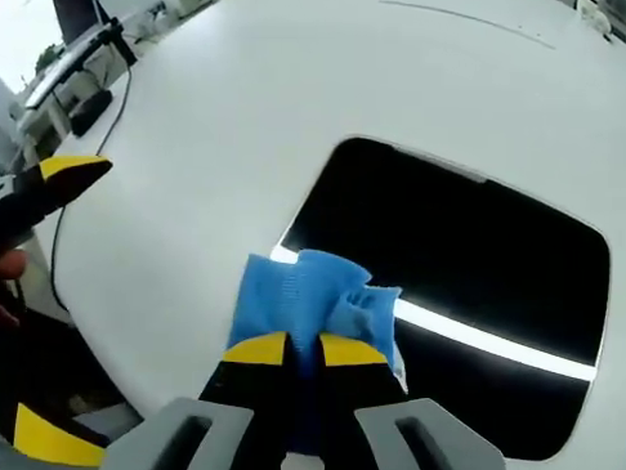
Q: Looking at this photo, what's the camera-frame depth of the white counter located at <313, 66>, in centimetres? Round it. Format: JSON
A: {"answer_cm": 24}
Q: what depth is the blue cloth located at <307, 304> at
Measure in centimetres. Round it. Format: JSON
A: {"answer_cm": 11}
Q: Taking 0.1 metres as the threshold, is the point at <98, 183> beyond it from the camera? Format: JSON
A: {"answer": true}
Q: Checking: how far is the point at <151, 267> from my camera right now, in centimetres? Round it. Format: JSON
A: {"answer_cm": 17}
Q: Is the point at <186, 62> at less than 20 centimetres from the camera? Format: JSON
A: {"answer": false}
